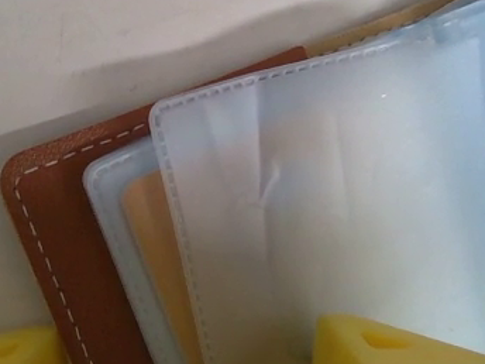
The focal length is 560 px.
Q: Please state the horizontal and vertical adjustment that aligns the gripper's axis with the pale pocket seen at 333,195. [cm] Reply in plain English.
A: The end effector points straight at the pale pocket seen at 333,195 after shifting 2.5 centimetres right and 2.2 centimetres up.
Q: Estimate the camera's range to the pale pocket seen at 333,195. [cm] Reply in plain English.
A: The distance between the lens and the pale pocket seen at 333,195 is 9.4 centimetres.
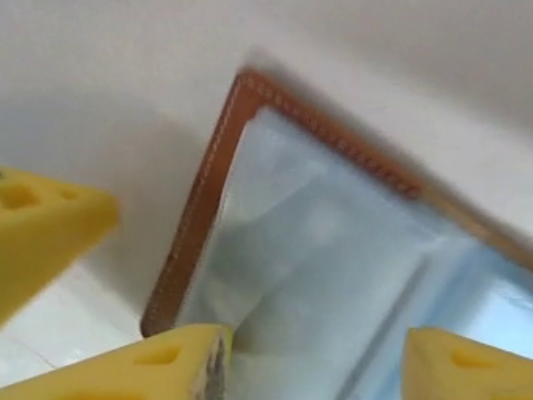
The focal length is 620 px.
Q: Estimate the camera's range to the plastic sleeves seen at 325,275. [cm] Reply in plain English.
A: The distance between the lens and the plastic sleeves seen at 325,275 is 16.7 centimetres.
